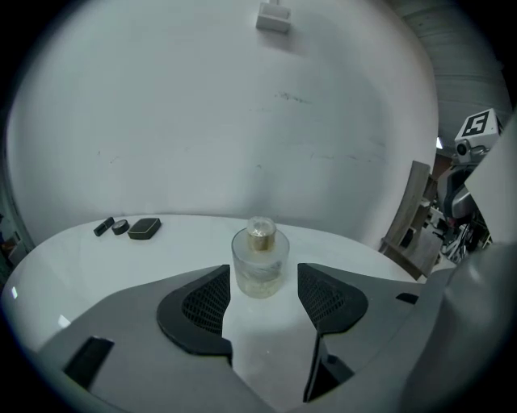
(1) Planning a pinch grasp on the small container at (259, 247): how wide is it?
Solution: 2.3 inches.
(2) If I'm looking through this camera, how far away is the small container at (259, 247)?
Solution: 4.7 inches.
